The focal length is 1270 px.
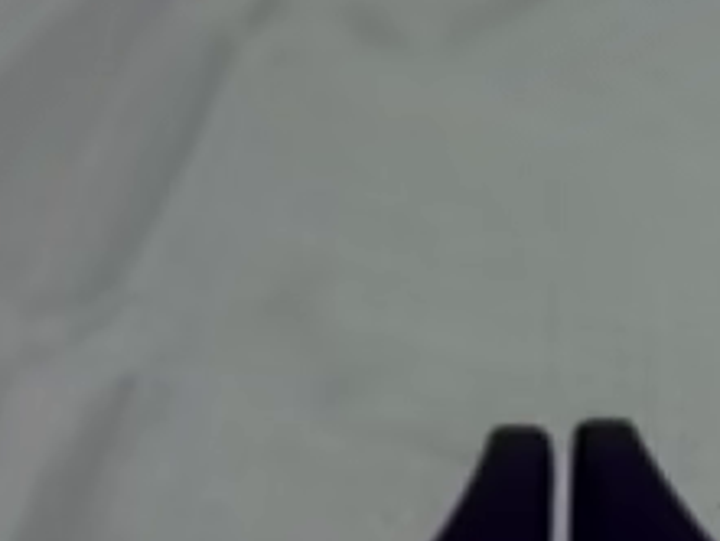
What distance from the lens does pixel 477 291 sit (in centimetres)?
41.5

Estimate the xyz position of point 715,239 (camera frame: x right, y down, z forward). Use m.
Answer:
(0.133, -0.011, 0.461)

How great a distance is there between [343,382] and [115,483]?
0.079 meters

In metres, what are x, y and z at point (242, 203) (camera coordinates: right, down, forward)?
(-0.039, -0.022, 0.421)

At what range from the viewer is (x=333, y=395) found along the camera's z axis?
373 millimetres

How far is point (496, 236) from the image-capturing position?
436 mm

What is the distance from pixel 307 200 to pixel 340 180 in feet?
0.057

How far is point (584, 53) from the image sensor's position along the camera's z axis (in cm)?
52.9

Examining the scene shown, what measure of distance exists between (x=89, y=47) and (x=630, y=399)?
0.235m

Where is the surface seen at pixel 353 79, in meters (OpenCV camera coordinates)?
(-0.003, -0.073, 0.484)

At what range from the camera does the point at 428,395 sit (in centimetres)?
37.8

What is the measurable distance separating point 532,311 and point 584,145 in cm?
9.9

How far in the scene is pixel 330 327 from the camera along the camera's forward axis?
15.43 inches

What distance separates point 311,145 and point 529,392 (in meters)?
0.125

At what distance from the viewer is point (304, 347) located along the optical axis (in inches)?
15.10

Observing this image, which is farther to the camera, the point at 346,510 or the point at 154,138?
the point at 154,138

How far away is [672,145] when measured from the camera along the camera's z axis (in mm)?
497

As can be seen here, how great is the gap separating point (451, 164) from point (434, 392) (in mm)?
110

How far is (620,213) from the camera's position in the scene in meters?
0.461

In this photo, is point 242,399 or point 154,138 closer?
point 242,399
